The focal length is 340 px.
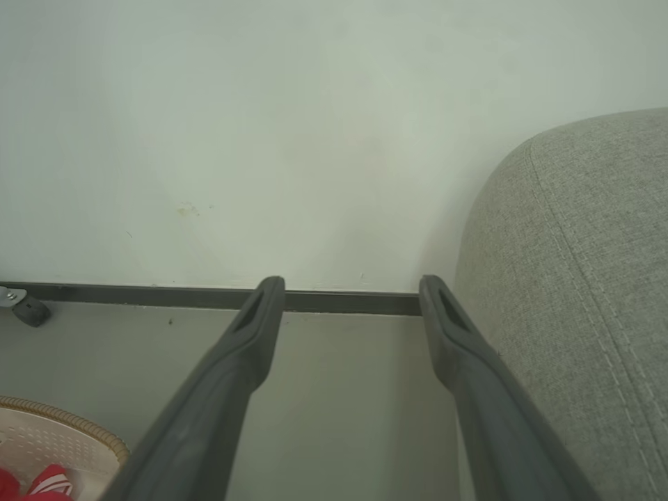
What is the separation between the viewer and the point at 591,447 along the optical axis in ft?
0.328

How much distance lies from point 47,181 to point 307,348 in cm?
45.6

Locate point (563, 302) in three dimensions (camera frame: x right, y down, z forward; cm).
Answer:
(10.4, 2.3, 14.3)

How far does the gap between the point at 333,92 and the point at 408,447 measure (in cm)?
41.1

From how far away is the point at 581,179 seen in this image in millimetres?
185

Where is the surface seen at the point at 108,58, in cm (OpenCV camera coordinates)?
(-24.0, -20.4, 39.0)

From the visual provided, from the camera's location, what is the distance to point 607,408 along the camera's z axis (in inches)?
4.04

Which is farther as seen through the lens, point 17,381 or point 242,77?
point 17,381

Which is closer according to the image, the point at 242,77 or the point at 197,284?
the point at 242,77

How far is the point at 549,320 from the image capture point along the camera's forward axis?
146 mm

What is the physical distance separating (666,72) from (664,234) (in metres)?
0.248

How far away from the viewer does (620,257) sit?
13.5 centimetres

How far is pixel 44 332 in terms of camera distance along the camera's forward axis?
2.225ft

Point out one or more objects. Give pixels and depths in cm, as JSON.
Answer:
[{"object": "seat", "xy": [650, 293], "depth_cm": 11.6}]

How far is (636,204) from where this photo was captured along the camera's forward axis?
14.9cm

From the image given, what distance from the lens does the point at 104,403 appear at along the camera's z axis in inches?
20.78

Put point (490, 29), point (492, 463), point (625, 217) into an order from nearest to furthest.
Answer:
point (492, 463), point (625, 217), point (490, 29)
